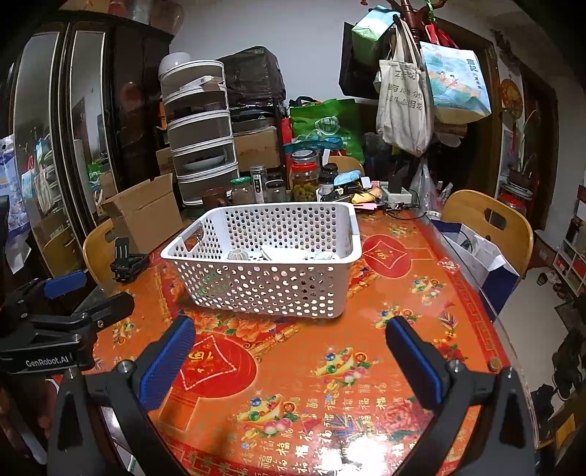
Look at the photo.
more remote of the spot at pixel x=346, y=327 and the spot at pixel x=359, y=393: The spot at pixel x=346, y=327.
farther from camera (the spot at pixel x=273, y=359 vs the spot at pixel x=345, y=188): The spot at pixel x=345, y=188.
the spot at pixel x=344, y=121 depth (from camera): 1020 mm.
the spot at pixel x=307, y=197 camera range: 730 mm.
the spot at pixel x=268, y=263 z distance from camera: 274 mm.
direct distance the spot at pixel x=359, y=393–the spot at pixel x=346, y=327: 111 mm.
